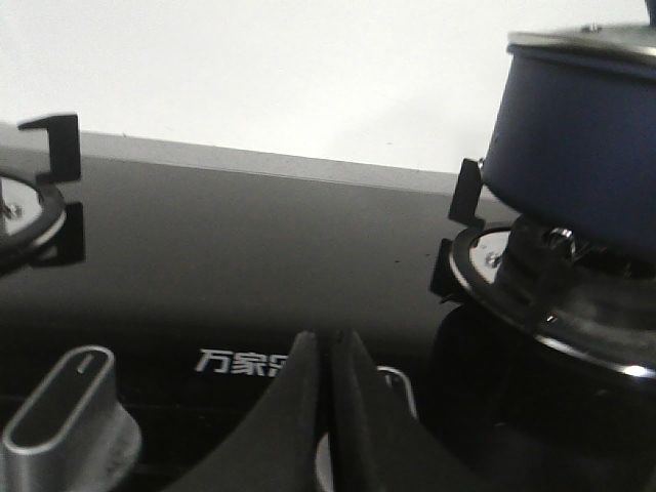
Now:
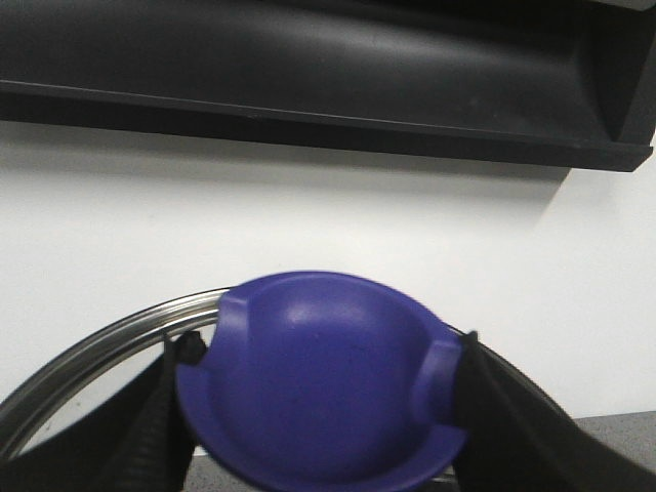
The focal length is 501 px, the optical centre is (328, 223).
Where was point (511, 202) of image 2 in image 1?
out of view
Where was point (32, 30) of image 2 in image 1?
out of view
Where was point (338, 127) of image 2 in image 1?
out of view
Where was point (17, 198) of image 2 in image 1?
out of view
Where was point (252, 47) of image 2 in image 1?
out of view
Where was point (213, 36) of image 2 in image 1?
out of view
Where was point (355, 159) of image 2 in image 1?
out of view
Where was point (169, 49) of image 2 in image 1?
out of view
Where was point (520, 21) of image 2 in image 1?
out of view
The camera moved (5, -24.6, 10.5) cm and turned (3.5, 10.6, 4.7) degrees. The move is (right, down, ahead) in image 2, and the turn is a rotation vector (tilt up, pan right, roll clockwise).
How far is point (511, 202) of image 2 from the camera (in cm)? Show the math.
Same point in image 1: out of view, so can't triangulate
Estimated depth ≈ 46.7 cm
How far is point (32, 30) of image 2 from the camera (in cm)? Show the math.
Same point in image 1: out of view, so can't triangulate
Estimated depth ≈ 28.9 cm
